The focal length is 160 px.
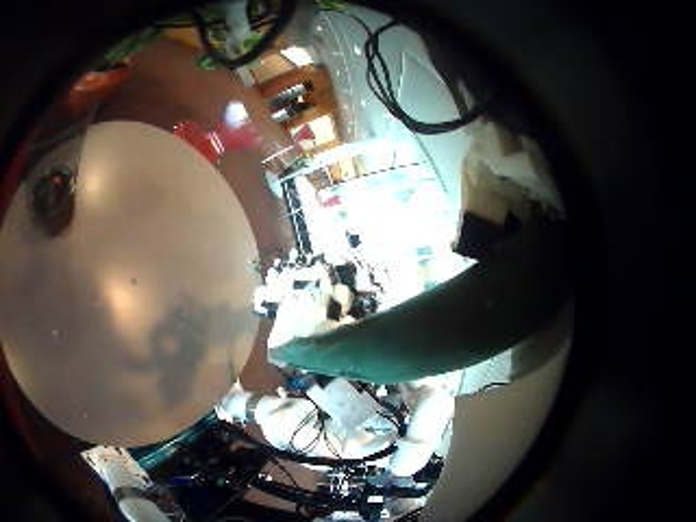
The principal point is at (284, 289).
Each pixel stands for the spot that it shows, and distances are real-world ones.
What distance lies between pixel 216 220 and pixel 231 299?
0.277 metres

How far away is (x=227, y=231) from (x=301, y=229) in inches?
113.58

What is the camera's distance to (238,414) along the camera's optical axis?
1.367 ft

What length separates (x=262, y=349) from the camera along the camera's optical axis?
172.0 centimetres

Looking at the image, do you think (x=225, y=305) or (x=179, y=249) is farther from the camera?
(x=225, y=305)

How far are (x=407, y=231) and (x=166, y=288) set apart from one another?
5.289 metres

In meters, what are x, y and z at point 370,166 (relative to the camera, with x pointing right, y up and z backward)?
(2.804, 3.968, -4.003)

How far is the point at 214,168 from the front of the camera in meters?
0.522

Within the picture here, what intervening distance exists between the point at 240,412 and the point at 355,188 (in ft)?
16.709

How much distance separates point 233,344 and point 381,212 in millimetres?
5037

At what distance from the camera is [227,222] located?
55.7cm

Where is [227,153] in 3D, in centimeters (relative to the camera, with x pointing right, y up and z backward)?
(-75.4, 184.1, -170.7)

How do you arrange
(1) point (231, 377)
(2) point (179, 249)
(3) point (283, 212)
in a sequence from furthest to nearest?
(3) point (283, 212) → (1) point (231, 377) → (2) point (179, 249)

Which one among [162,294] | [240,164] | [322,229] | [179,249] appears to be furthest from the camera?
[322,229]

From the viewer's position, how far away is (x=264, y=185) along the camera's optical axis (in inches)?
97.18

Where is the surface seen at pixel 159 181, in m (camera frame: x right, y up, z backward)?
(-0.345, 0.303, -0.328)

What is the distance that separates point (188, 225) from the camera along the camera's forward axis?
0.412m

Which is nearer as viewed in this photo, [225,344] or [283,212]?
[225,344]

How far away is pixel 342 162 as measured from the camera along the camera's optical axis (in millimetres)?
4328

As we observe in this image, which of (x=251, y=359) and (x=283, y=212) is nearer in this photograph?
(x=251, y=359)

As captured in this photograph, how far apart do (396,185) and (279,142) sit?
126.62 inches

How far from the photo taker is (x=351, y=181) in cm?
350.3

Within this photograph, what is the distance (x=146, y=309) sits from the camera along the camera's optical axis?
0.950ft
